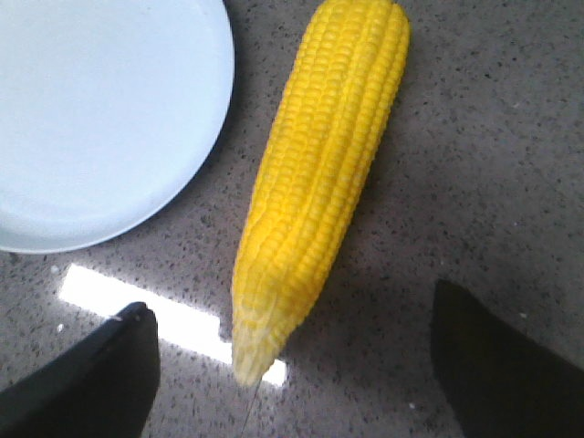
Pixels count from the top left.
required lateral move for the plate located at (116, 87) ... Left
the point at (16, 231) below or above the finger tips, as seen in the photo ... Above
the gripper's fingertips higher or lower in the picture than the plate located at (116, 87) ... Lower
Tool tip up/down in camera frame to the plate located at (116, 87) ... Up
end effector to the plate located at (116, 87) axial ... 156 millimeters
